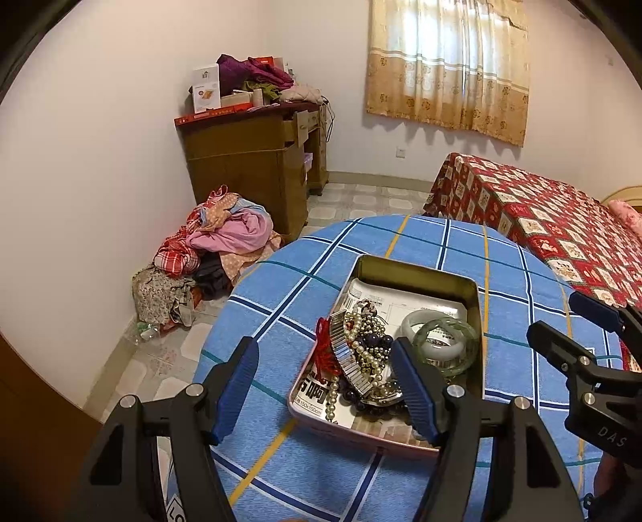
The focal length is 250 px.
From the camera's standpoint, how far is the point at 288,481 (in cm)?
13.4

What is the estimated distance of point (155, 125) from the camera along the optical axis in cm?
76.9

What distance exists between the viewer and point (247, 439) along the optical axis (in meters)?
0.159

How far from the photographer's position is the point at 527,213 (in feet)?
1.737

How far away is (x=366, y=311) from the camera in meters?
0.265

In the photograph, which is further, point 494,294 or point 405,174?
point 405,174

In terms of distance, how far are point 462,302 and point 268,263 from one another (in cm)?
25.7

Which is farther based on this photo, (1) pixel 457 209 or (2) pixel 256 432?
(1) pixel 457 209

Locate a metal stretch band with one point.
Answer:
[345, 353]

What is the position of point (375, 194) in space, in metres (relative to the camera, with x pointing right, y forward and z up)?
(0.438, 2.001, 0.699)

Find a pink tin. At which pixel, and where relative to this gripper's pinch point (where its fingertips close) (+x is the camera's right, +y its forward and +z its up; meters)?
(353, 432), offset (0.019, 0.005, -0.065)

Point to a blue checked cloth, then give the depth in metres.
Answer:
[281, 289], 0.291 metres

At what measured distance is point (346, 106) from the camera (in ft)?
5.600

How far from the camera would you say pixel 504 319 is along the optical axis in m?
0.252

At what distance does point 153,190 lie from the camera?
891 mm

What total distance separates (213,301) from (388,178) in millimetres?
1809

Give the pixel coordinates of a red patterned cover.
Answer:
[562, 225]

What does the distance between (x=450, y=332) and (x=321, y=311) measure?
14.6 centimetres

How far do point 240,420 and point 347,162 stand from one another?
7.359ft

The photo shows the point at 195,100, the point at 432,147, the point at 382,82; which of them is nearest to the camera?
the point at 195,100

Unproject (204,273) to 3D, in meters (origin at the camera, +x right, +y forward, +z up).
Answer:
(-0.533, 1.016, 0.014)
